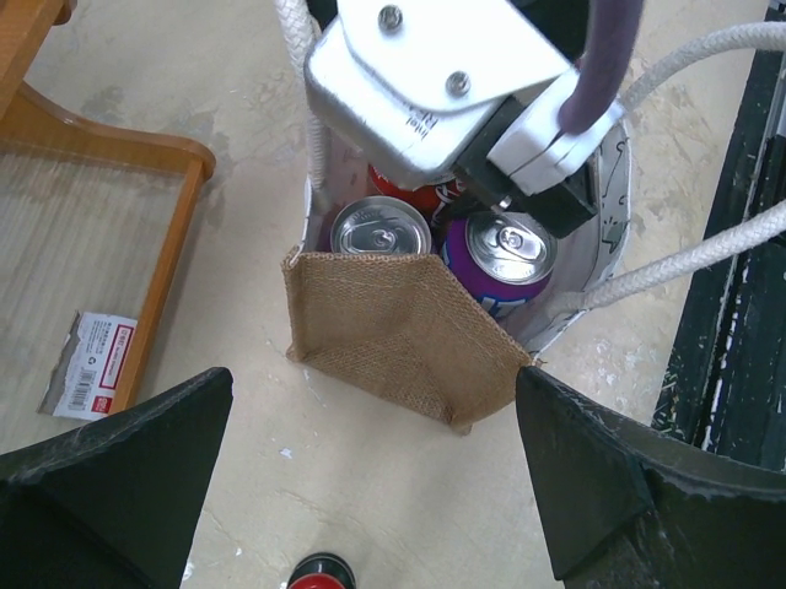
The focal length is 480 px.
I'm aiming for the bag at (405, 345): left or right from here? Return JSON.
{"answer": "right"}

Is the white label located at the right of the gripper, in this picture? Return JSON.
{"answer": false}

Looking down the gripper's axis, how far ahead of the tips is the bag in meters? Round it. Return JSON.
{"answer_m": 0.09}

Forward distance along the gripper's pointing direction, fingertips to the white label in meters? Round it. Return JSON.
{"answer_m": 0.10}

